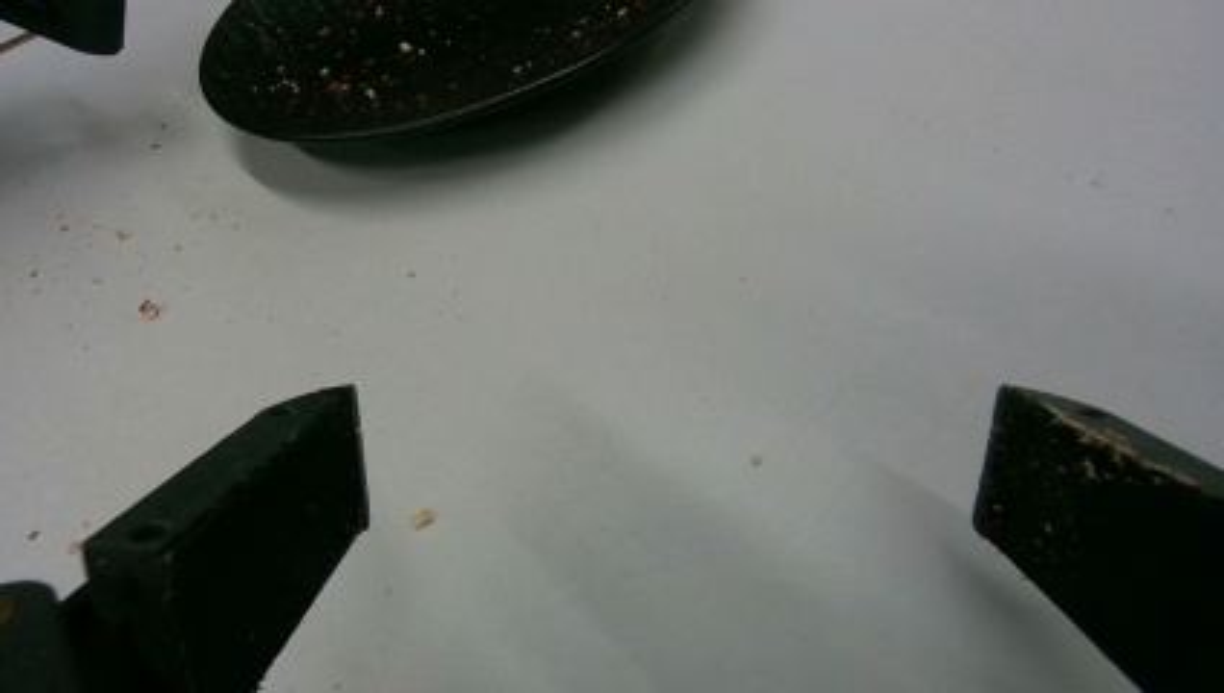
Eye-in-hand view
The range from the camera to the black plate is 233 millimetres.
